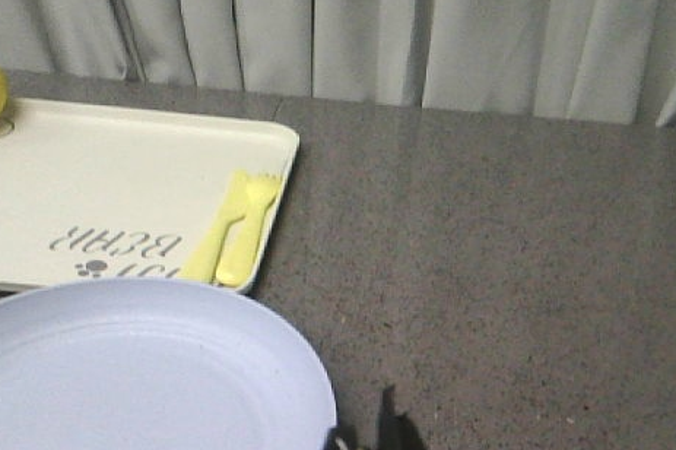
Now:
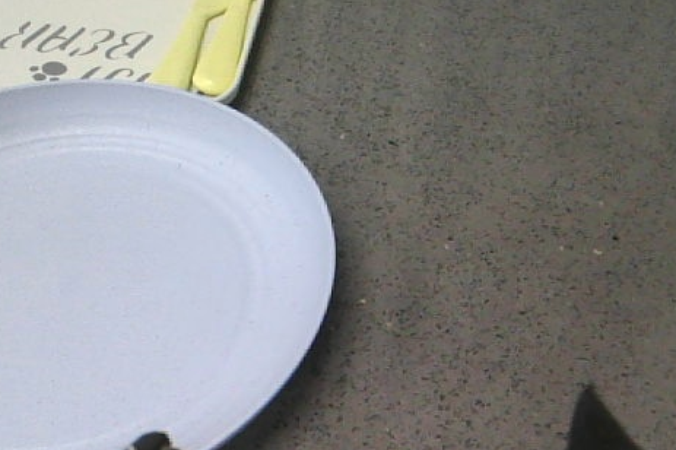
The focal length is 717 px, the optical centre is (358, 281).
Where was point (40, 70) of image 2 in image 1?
[84, 268]
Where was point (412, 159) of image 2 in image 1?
[404, 339]
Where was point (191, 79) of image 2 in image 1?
[214, 273]
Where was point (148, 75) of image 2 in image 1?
[177, 270]
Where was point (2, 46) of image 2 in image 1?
[53, 247]
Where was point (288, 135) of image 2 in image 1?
[296, 318]
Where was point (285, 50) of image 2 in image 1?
[294, 248]
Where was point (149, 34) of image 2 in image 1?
[179, 236]
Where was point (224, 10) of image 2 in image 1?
[243, 216]
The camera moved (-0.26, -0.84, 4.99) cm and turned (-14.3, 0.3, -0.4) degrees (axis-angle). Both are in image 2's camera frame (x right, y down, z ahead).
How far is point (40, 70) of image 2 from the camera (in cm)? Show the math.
In image 1: (84, 268)
Lens distortion: small
Without the rotation = (84, 268) rotated by (14.3, -0.3, 0.4) degrees = (70, 82)
Shift in x = 70 - 40 = 30 px
Pixels from centre = 70 - 358 = -288 px
Depth = (focal length × move right - pixels from centre × move ahead) / shift = (717 × (-0.26) - (-288) × 4.99) / 30 = (-186.42 - (-1437.12)) / 30 = 1250.7 / 30 = 41.7 cm
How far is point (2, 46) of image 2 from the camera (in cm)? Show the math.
In image 1: (53, 247)
Lens distortion: small
Without the rotation = (53, 247) rotated by (14.3, -0.3, 0.4) degrees = (36, 59)
Shift in x = 36 - 2 = 34 px
Pixels from centre = 36 - 358 = -322 px
Depth = (focal length × move right - pixels from centre × move ahead) / shift = (717 × (-0.26) - (-322) × 4.99) / 34 = (-186.42 - (-1606.78)) / 34 = 1420.36 / 34 = 41.8 cm
